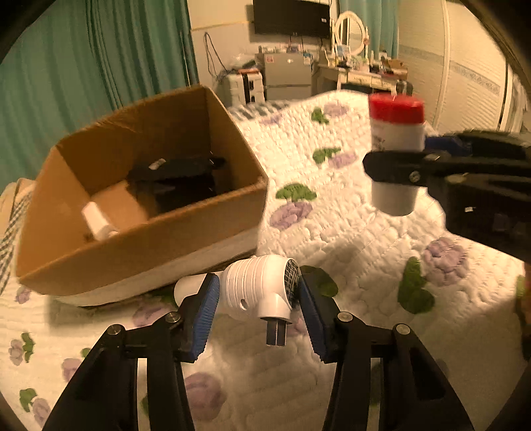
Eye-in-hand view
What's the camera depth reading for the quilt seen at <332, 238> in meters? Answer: About 0.181 m.
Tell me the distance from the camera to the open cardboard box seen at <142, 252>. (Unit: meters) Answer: About 0.113 m.
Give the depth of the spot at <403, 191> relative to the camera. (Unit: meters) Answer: About 0.099 m.
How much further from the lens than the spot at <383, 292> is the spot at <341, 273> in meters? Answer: About 0.025 m.
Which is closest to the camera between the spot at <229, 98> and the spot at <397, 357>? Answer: The spot at <397, 357>.
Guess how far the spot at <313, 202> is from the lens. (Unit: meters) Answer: About 0.216 m.
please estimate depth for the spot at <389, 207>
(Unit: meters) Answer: About 0.114 m.
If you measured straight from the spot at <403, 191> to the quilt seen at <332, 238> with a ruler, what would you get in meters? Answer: About 0.090 m.
